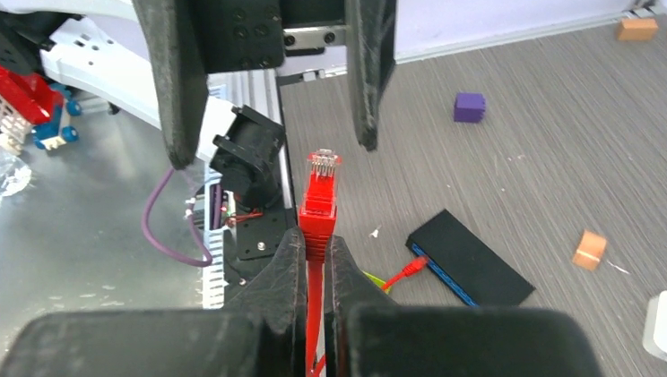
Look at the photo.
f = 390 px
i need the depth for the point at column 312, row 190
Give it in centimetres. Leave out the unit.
13.3

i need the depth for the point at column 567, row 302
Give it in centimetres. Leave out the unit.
44.8

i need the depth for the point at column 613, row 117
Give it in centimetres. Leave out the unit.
58.6

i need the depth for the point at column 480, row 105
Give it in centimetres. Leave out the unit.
58.2

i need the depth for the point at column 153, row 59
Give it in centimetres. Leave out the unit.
13.0

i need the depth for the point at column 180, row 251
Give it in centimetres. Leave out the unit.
52.9

